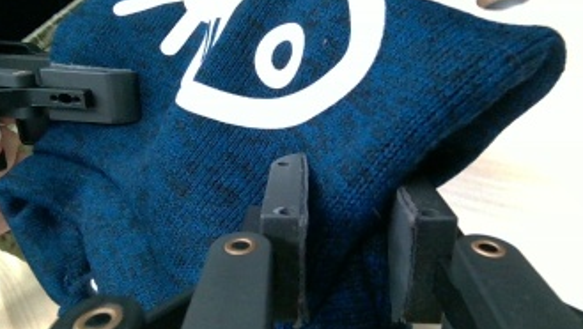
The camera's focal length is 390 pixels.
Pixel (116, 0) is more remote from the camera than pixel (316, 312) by 109 mm.
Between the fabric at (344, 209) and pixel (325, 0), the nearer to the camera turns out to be the fabric at (344, 209).
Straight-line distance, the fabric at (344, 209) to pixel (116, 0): 179 mm.
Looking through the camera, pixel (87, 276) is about 174 mm away.
